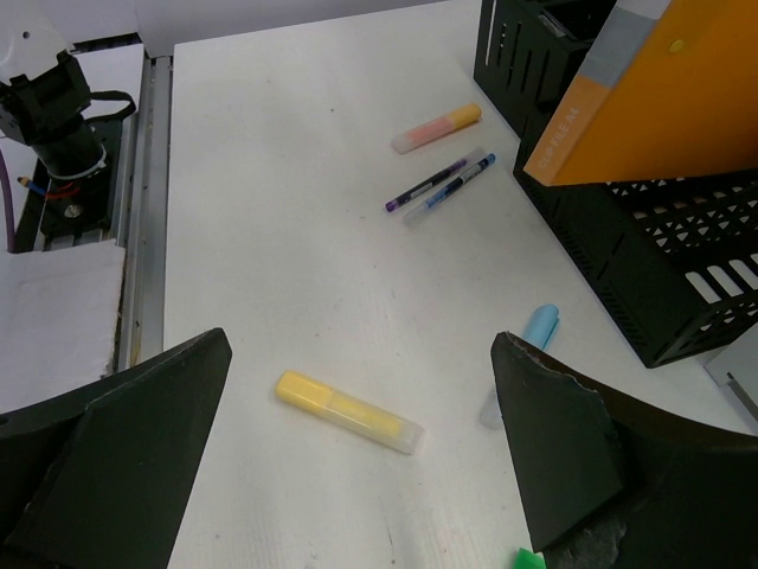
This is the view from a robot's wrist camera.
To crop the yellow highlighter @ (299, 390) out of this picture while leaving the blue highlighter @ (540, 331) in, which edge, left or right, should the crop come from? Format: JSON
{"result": "left"}

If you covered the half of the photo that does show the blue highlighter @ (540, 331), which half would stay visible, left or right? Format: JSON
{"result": "left"}

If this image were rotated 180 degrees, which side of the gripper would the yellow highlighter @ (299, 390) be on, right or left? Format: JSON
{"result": "right"}

